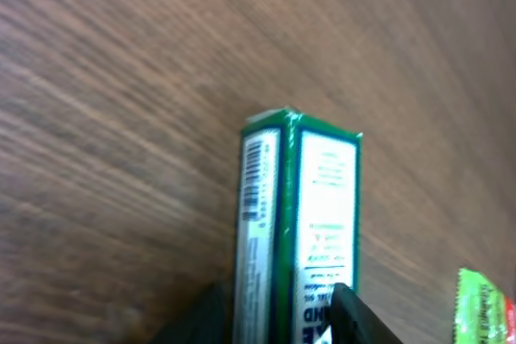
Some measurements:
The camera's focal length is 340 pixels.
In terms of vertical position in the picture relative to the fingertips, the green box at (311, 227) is further up.
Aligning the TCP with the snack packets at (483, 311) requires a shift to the right.
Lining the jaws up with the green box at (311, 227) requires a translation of 1.0 centimeters to the right and 1.9 centimeters up.
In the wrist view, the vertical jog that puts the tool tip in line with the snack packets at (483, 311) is 9.4 centimeters down.
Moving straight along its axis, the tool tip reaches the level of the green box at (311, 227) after 0.7 centimeters.
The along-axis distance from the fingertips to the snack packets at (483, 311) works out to 8.4 centimeters.
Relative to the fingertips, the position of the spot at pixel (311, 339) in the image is lower.
